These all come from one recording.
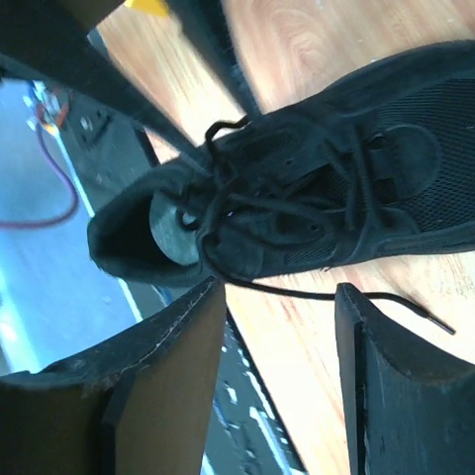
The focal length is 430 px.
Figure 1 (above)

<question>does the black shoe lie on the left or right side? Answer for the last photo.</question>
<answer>Right</answer>
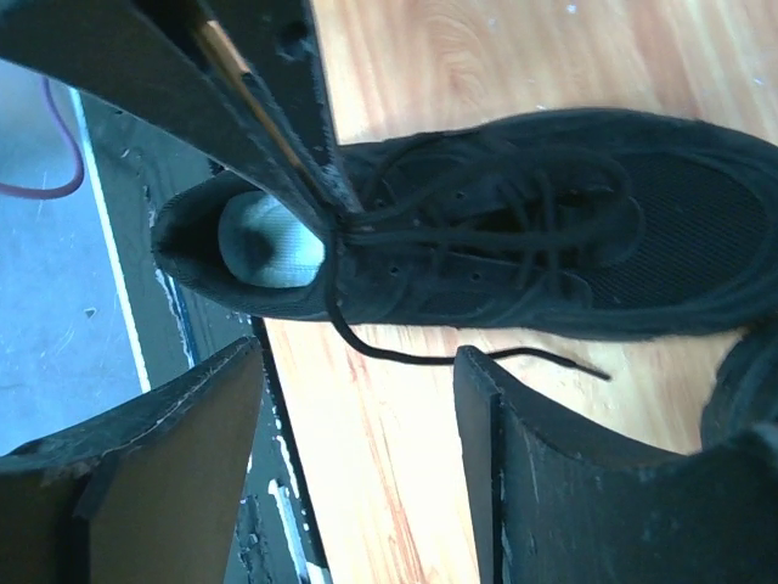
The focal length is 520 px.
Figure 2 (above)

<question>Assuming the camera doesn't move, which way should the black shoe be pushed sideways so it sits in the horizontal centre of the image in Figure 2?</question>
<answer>Left</answer>
